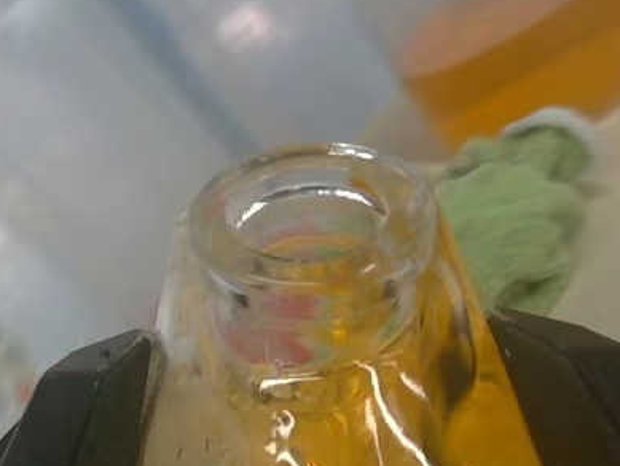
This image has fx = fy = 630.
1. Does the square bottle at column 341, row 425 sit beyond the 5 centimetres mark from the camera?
yep
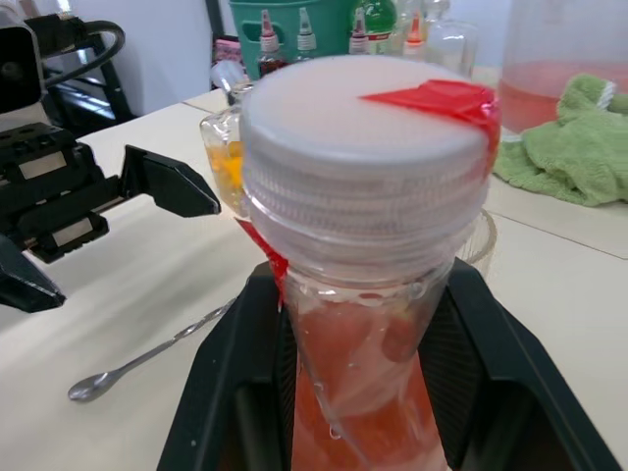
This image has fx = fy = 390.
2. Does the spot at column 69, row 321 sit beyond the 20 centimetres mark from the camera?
yep
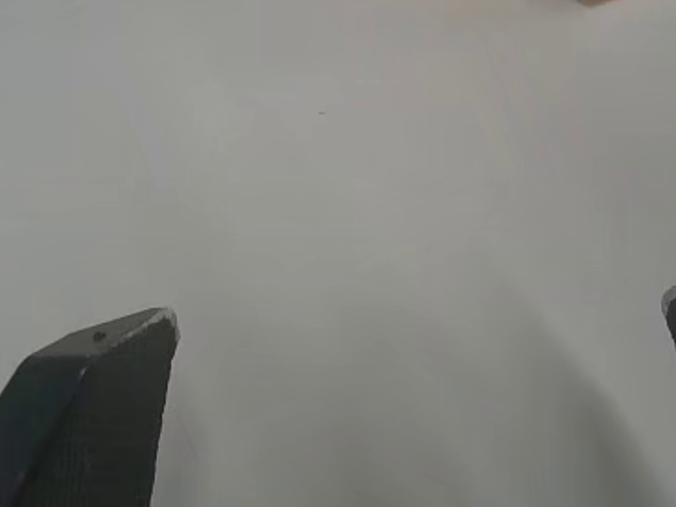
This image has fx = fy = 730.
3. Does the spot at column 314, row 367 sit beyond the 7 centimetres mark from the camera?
yep
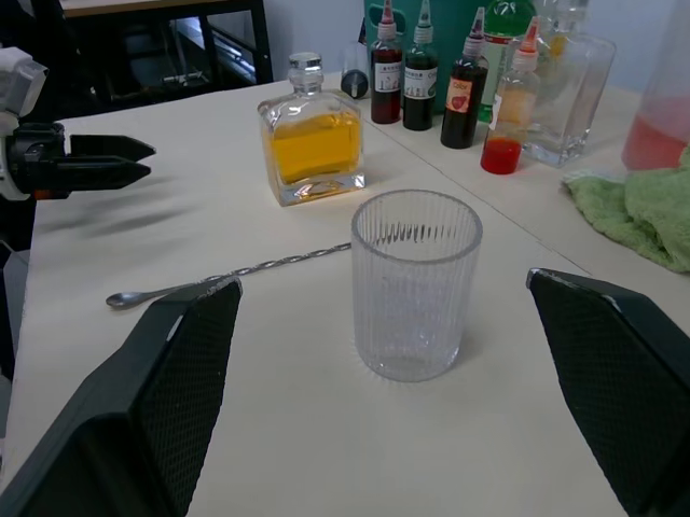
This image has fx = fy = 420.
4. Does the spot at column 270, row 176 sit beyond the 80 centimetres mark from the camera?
nope
